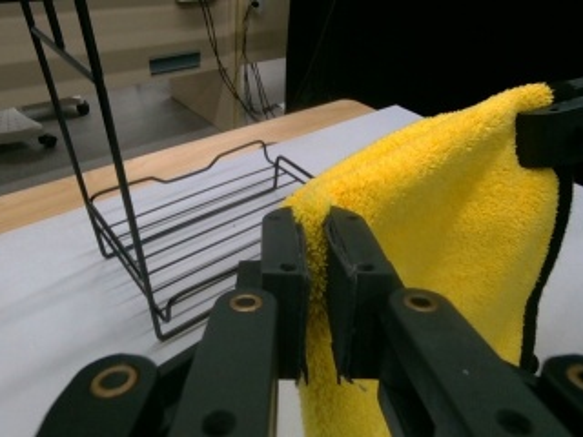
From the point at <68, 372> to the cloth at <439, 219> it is 25 cm.
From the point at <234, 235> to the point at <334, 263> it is 30 cm.
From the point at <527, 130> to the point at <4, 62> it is 141 cm.
